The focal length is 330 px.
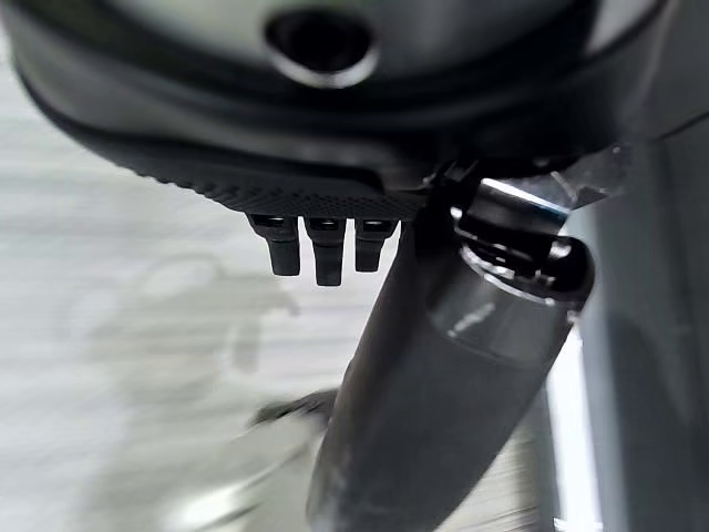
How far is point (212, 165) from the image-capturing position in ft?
0.210

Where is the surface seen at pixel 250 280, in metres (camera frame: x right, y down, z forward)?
(-0.212, 0.004, 0.594)

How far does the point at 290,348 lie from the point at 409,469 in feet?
1.705

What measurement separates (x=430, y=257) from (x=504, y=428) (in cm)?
5.5

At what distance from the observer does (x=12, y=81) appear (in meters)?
0.534

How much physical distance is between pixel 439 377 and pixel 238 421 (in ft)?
1.850

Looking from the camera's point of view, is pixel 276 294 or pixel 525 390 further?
pixel 276 294

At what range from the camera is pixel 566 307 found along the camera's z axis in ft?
0.253

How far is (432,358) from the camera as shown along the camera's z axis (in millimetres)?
87

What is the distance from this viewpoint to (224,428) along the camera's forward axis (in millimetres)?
549

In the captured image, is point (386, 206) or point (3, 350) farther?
point (3, 350)

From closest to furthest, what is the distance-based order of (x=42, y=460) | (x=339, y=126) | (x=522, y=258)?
(x=339, y=126) < (x=522, y=258) < (x=42, y=460)

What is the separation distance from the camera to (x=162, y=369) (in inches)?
21.05

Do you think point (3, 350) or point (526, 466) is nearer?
point (3, 350)

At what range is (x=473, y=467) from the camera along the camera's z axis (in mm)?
104

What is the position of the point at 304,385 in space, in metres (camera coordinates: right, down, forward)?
(-0.118, 0.189, 0.596)

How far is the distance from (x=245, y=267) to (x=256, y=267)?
19mm

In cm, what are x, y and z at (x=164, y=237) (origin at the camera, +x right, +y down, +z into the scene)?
(-34.6, -6.9, 56.5)

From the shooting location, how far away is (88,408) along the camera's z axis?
499mm

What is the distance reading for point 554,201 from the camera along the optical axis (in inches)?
2.89

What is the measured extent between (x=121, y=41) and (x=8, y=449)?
692 millimetres

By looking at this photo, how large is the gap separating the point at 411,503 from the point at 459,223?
96mm

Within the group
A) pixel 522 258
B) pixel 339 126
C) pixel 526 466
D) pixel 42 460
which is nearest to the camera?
pixel 339 126
